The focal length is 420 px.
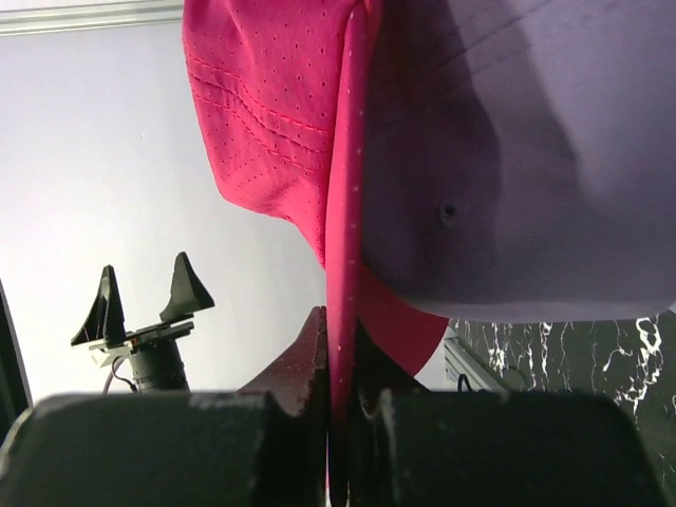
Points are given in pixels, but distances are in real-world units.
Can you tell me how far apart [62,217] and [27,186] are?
8.3cm

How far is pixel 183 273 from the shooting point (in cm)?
53.0

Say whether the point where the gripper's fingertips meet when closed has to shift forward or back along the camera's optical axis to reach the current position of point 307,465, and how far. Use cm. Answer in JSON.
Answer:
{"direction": "back", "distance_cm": 9.0}

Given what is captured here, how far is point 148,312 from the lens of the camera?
0.86m

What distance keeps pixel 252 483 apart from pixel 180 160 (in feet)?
2.87

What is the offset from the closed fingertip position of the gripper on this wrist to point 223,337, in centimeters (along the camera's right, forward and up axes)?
(-25.5, 74.2, -15.2)

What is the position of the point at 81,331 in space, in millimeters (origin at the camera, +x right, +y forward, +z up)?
(-300, 471, -84)

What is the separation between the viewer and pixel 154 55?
78.1 centimetres

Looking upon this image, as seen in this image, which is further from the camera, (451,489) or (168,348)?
(168,348)

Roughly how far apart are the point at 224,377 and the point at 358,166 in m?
0.91

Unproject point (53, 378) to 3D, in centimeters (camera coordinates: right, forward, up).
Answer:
(-61.2, 86.7, -25.6)

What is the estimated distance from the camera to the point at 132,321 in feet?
2.82

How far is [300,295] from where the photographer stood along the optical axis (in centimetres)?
89.2

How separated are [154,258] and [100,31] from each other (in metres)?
0.44

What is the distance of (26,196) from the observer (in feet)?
2.62

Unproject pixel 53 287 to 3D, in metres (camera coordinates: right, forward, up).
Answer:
(-0.588, 0.832, -0.061)

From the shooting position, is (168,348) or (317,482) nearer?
(317,482)

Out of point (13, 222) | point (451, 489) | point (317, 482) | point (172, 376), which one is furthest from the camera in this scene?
point (13, 222)

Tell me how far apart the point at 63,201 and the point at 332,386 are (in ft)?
3.02

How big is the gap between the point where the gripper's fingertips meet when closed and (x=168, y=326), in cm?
42.2

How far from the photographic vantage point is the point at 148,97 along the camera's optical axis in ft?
2.60

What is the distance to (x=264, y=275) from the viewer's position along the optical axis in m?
0.88

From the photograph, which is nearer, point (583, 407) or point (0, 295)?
point (583, 407)

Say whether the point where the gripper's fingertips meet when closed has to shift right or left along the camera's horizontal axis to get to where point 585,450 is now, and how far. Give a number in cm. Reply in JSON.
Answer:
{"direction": "right", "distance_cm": 2.0}

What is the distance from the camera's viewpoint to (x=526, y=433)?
0.103 feet

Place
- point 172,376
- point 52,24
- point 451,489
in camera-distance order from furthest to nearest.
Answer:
point 52,24 → point 172,376 → point 451,489

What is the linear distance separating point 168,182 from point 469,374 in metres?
0.70
